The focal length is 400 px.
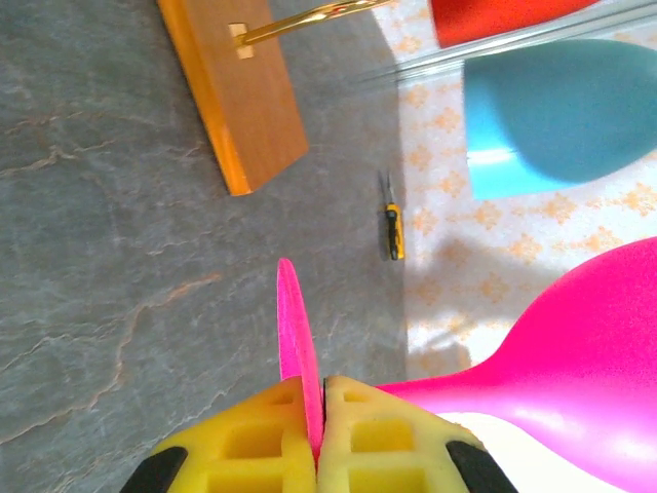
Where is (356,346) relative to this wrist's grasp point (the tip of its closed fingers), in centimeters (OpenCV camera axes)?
(4.3, 9.7, 44.1)

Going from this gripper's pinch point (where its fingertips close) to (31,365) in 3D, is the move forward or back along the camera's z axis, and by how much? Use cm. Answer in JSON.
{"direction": "forward", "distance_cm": 8.6}

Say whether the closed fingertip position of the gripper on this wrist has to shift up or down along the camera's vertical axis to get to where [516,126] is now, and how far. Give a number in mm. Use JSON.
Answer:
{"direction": "up", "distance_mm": 94}

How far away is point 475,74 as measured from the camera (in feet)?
0.676

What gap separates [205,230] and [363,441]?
24.1cm

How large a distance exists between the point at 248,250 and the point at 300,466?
286mm

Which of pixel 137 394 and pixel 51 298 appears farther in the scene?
pixel 137 394

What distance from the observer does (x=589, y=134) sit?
18.9cm

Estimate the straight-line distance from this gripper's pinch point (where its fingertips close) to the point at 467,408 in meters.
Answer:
0.040

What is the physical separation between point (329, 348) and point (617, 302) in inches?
15.04

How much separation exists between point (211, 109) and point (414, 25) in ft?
2.097

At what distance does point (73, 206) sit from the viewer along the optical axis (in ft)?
0.666

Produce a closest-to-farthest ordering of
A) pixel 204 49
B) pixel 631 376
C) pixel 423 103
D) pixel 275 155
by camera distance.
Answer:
pixel 631 376, pixel 204 49, pixel 275 155, pixel 423 103

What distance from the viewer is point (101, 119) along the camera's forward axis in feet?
0.724

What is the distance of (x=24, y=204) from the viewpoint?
18.2 cm

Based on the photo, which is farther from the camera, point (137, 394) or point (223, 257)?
point (223, 257)

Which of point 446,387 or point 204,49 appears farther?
point 204,49

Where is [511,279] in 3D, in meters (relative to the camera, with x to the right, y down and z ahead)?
(0.354, 0.061, 0.756)

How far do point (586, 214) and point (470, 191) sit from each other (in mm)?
206

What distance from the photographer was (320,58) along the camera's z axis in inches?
19.69

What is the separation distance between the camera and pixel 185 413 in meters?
0.259

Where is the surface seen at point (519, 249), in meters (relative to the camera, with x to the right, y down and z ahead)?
(0.370, 0.003, 0.757)

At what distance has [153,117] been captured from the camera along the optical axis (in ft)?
0.832

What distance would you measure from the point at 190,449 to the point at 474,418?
80.2 centimetres

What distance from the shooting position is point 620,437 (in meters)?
0.091

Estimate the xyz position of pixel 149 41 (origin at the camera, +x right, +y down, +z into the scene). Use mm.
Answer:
(-111, -131, 255)

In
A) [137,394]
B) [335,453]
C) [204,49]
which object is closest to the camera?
[335,453]
